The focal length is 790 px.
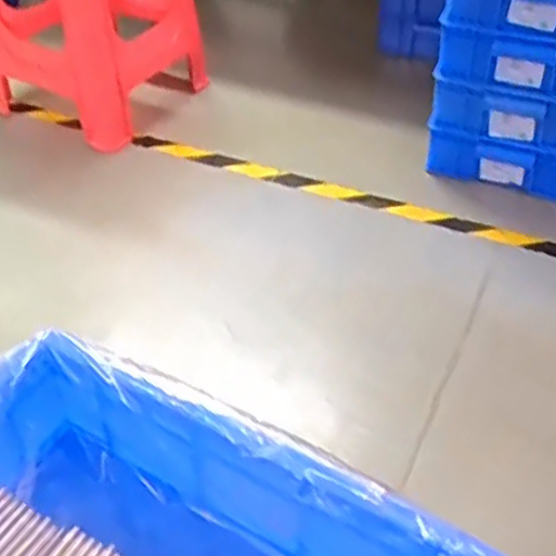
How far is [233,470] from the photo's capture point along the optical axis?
592mm

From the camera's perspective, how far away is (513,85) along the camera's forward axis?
50.30 inches

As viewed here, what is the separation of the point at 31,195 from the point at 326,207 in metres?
0.535

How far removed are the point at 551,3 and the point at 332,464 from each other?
0.889m

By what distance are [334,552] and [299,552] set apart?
34 mm

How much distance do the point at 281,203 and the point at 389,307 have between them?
291 millimetres

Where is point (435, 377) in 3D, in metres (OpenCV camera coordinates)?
(0.241, 0.152, 1.215)

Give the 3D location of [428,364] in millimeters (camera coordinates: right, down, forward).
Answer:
(233, 133, 1224)

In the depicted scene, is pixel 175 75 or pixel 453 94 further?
pixel 175 75

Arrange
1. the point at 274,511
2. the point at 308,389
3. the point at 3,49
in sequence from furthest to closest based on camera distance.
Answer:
1. the point at 3,49
2. the point at 308,389
3. the point at 274,511

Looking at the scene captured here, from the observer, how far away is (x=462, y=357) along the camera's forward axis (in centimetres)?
122.3

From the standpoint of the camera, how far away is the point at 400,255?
1.316m

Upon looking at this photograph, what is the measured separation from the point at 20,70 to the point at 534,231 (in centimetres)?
101.7

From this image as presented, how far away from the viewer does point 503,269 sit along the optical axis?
1.287 m

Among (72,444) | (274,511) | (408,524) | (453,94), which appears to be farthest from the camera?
(453,94)

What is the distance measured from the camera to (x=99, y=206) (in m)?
1.428

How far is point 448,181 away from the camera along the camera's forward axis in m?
1.448

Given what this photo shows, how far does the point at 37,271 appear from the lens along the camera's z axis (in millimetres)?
1364

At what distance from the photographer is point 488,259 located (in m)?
1.301

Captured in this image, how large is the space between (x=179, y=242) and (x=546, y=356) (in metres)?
0.632

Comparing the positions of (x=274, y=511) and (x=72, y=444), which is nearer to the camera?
(x=274, y=511)

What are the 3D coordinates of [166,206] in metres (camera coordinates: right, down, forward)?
(-0.199, -0.128, 1.409)

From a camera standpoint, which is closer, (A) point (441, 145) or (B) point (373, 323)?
(B) point (373, 323)
